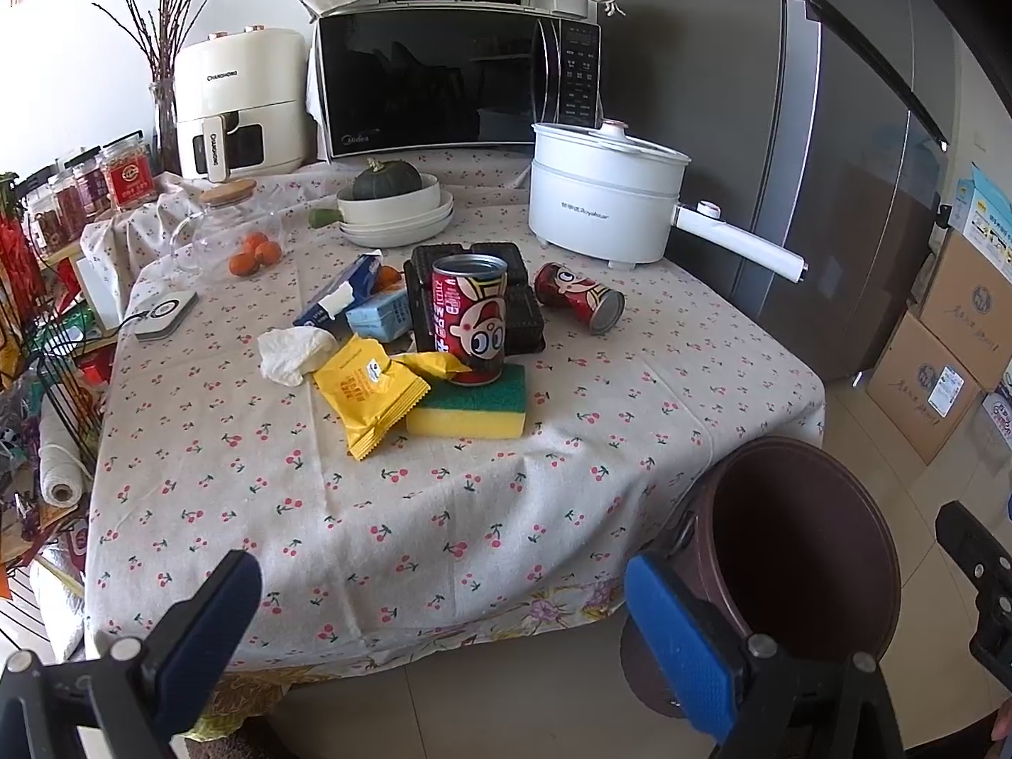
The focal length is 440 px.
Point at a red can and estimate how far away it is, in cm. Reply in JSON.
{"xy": [470, 285], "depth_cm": 26.7}
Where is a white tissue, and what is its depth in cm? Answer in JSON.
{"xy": [292, 352], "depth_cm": 35.5}
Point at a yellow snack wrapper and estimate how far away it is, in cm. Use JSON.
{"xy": [438, 364], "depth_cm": 29.4}
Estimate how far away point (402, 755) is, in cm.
40.6
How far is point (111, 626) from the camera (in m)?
0.209
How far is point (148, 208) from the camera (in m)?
0.553
